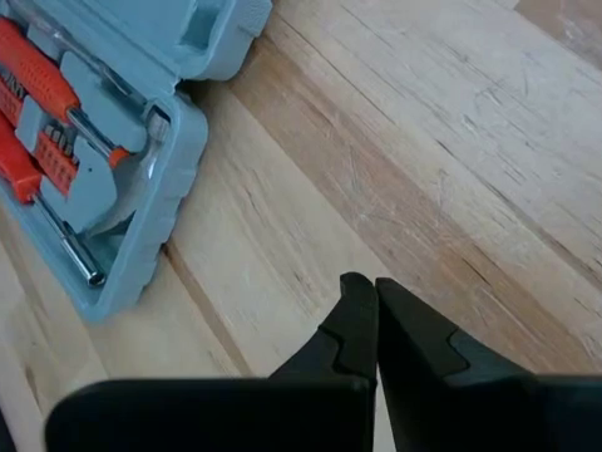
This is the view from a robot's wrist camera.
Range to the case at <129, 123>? 18.0cm
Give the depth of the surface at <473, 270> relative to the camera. 12.6cm
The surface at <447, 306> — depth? 13.1cm
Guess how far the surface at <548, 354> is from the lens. 11.3cm
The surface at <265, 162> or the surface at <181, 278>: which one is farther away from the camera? the surface at <181, 278>
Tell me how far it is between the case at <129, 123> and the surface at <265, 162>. 6.0cm
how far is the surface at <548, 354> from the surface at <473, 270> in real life 3.2cm
